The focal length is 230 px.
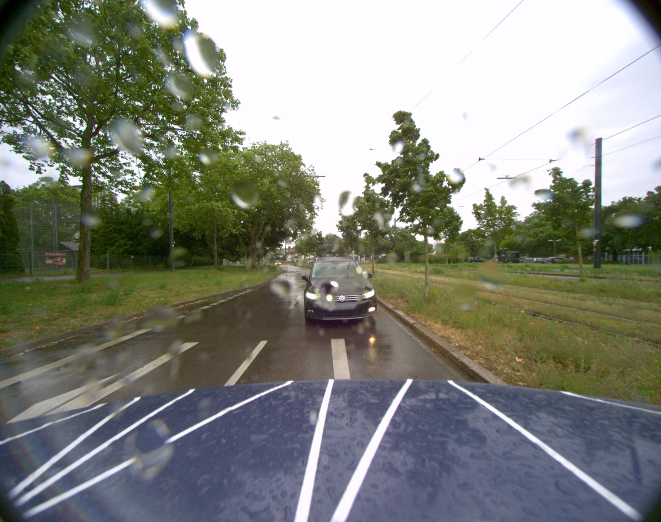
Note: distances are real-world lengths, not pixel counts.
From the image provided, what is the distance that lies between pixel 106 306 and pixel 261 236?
1000 inches

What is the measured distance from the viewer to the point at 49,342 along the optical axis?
4934mm

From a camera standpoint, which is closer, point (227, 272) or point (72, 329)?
point (72, 329)

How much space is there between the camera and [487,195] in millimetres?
17123

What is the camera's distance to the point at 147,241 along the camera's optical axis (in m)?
23.2

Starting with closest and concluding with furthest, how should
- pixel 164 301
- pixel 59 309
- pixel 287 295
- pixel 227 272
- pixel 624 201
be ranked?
1. pixel 59 309
2. pixel 164 301
3. pixel 287 295
4. pixel 227 272
5. pixel 624 201

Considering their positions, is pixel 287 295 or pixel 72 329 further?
pixel 287 295

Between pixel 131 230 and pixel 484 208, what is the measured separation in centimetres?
3023

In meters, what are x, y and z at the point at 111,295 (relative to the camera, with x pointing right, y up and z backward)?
(-8.36, -1.22, -8.79)

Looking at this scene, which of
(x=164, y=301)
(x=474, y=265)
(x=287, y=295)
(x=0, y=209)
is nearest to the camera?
(x=164, y=301)

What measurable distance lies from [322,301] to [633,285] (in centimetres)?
1233

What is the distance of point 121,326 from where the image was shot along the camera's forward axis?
6.43 meters

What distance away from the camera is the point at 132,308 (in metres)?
7.69

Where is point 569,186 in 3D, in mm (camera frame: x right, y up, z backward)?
(12226, 3970, -11927)

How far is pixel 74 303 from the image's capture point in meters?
6.49

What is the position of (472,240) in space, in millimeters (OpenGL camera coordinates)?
(30623, 4962, -50400)

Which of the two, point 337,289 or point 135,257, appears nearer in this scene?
point 337,289

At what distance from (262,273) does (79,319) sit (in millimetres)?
18603

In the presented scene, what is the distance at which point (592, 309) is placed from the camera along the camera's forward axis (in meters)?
6.62

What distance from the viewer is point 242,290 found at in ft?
42.7

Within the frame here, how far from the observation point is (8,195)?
45.1 feet

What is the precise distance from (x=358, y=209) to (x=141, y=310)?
10.9 m

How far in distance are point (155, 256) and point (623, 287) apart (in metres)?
34.3
